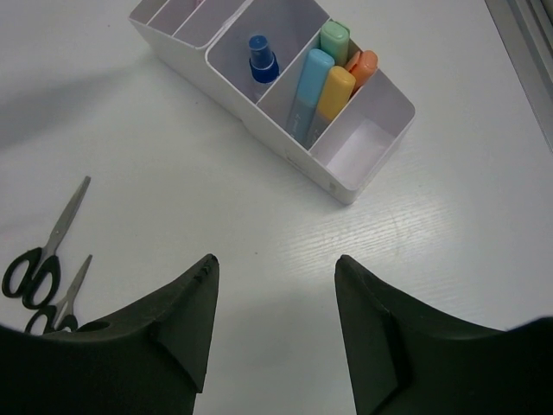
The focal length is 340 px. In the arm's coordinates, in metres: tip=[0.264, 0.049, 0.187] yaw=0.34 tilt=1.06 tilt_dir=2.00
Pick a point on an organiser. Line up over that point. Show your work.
Organiser: at (365, 134)
Going straight down, the gripper lands at: (308, 274)
Error right in the picture ≈ 0.064 m
Error up in the picture ≈ 0.143 m
Picture right, in the arm's axes = (cos(yaw), sin(yaw)) = (cos(0.34), sin(0.34)) = (0.943, 0.333)
Picture up, in the arm's axes = (-sin(yaw), cos(yaw)) = (-0.333, 0.943)
Move = error right * picture right + error up * picture up = 0.064 * (0.943, 0.333) + 0.143 * (-0.333, 0.943) = (0.013, 0.156) m
Goal = tip + move = (0.264, 0.049) + (0.013, 0.156) = (0.277, 0.205) m
Length of the move = sqrt(0.013^2 + 0.156^2) = 0.157 m
Already lined up (within 0.02 m)? 0.157 >= 0.02, so no
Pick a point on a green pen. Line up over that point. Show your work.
Green pen: at (334, 34)
Going straight down, the gripper lands at: (308, 274)
Error right in the picture ≈ 0.033 m
Error up in the picture ≈ 0.175 m
Picture right, in the arm's axes = (cos(yaw), sin(yaw)) = (cos(0.34), sin(0.34)) = (0.943, 0.333)
Picture up, in the arm's axes = (-sin(yaw), cos(yaw)) = (-0.333, 0.943)
Move = error right * picture right + error up * picture up = 0.033 * (0.943, 0.333) + 0.175 * (-0.333, 0.943) = (-0.027, 0.176) m
Goal = tip + move = (0.264, 0.049) + (-0.027, 0.176) = (0.237, 0.225) m
Length of the move = sqrt((-0.027)^2 + 0.176^2) = 0.178 m
Already lined up (within 0.02 m)? 0.178 >= 0.02, so no
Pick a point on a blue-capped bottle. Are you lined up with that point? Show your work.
Blue-capped bottle: at (263, 64)
Going straight down, the gripper lands at: (308, 274)
Error right in the picture ≈ -0.022 m
Error up in the picture ≈ 0.157 m
Picture right, in the arm's axes = (cos(yaw), sin(yaw)) = (cos(0.34), sin(0.34)) = (0.943, 0.333)
Picture up, in the arm's axes = (-sin(yaw), cos(yaw)) = (-0.333, 0.943)
Move = error right * picture right + error up * picture up = -0.022 * (0.943, 0.333) + 0.157 * (-0.333, 0.943) = (-0.073, 0.141) m
Goal = tip + move = (0.264, 0.049) + (-0.073, 0.141) = (0.191, 0.190) m
Length of the move = sqrt((-0.073)^2 + 0.141^2) = 0.159 m
Lined up (within 0.02 m)? 0.159 >= 0.02, so no
